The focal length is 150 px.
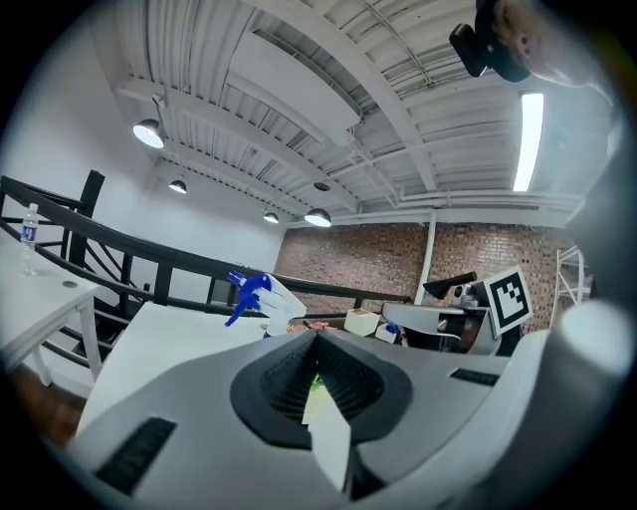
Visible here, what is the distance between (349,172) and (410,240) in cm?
188.0

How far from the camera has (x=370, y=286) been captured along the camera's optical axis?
3.152 m

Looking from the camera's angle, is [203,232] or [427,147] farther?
[203,232]

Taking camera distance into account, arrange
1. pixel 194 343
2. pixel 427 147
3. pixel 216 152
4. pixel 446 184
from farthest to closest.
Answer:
pixel 216 152, pixel 446 184, pixel 427 147, pixel 194 343

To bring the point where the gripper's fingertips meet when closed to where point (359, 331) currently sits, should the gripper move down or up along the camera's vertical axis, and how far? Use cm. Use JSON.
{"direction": "down", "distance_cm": 37.6}

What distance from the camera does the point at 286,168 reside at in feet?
10.362

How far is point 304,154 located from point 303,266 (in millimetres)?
3212

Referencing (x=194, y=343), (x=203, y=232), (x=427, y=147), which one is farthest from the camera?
(x=203, y=232)

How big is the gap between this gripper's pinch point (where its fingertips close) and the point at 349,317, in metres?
0.760

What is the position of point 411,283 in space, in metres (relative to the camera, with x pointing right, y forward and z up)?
(1.792, 2.608, -0.564)

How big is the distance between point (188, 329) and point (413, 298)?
3129mm

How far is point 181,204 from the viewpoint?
371.4 centimetres

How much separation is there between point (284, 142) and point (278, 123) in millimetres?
456

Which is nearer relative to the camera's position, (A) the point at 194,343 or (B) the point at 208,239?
(A) the point at 194,343

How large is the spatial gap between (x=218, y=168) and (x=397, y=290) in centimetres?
511.1

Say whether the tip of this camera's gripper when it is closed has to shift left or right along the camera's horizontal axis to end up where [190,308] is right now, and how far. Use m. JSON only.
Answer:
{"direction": "left", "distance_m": 0.664}

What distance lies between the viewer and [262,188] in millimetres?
4008

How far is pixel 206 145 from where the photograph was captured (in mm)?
2540

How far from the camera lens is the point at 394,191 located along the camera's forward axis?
2.675 metres

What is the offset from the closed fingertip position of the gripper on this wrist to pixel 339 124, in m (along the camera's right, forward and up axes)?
(0.238, 1.310, 1.576)

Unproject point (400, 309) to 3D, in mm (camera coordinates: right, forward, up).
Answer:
(96, 158, -65)

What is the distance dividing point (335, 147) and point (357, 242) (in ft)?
7.291

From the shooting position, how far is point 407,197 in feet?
8.729

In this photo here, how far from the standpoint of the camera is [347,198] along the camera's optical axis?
11.621 feet

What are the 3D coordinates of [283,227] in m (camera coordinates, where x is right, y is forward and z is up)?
(-1.508, 6.197, 1.130)

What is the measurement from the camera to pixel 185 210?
3.828m

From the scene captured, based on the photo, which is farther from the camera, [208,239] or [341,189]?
[208,239]
